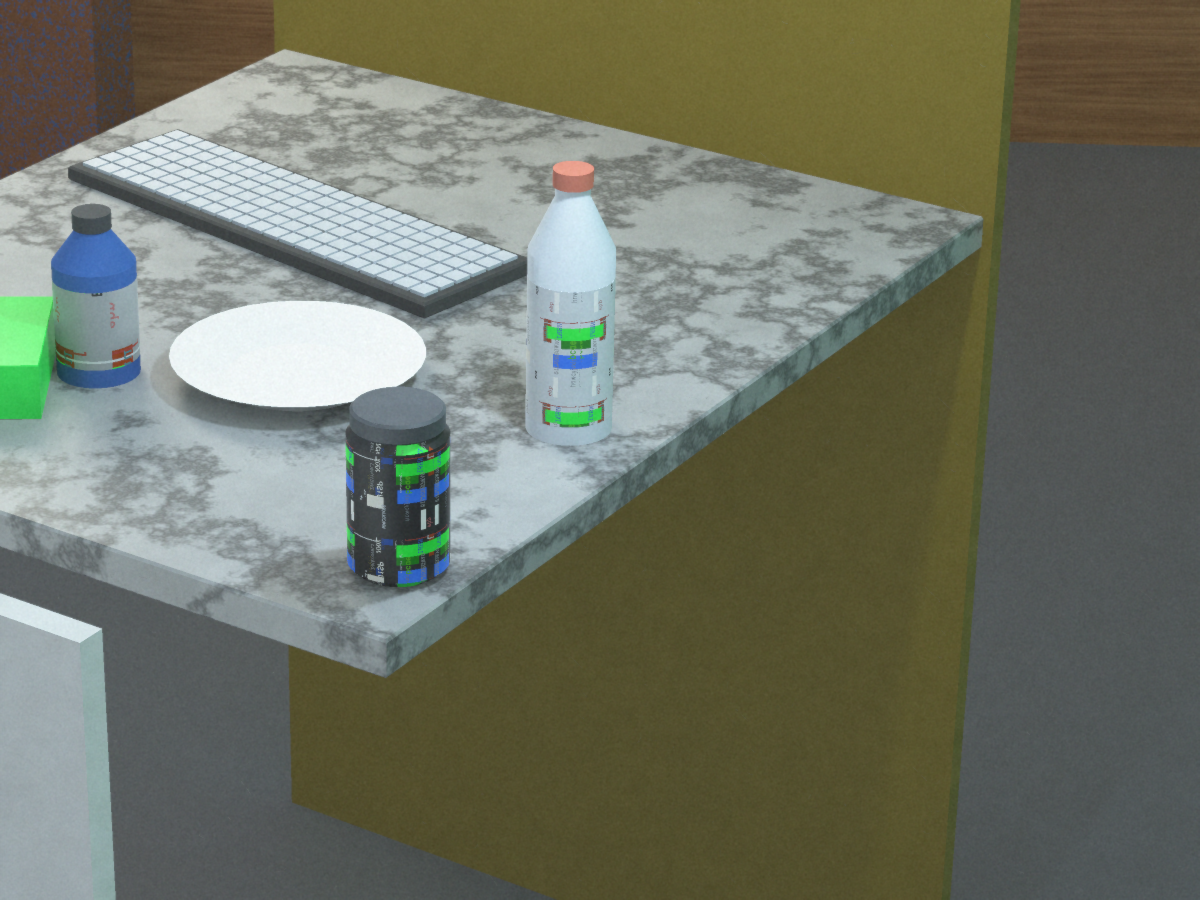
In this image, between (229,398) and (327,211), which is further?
(327,211)

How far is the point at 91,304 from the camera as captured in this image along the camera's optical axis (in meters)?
2.58

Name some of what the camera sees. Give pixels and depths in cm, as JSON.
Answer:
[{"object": "plate", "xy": [297, 354], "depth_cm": 266.8}, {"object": "bottle", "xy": [95, 303], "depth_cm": 258.2}]

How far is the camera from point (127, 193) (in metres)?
2.95

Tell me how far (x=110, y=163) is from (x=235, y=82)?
0.27 meters

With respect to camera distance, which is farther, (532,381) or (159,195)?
(159,195)

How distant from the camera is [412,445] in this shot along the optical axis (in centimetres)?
229.1

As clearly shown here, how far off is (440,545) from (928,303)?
82.3 centimetres

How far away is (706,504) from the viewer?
324.4 cm

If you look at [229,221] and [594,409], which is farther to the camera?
[229,221]

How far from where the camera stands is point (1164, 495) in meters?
4.41

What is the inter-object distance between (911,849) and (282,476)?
1.01 meters

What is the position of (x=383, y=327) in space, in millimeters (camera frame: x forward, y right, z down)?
(2684, -170, -96)

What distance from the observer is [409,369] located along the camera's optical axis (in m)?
2.61

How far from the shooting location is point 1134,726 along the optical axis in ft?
12.74

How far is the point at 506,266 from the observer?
110.55 inches

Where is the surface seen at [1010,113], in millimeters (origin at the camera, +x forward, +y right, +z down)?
(2931, 353, -289)

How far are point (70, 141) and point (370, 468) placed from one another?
8.720ft
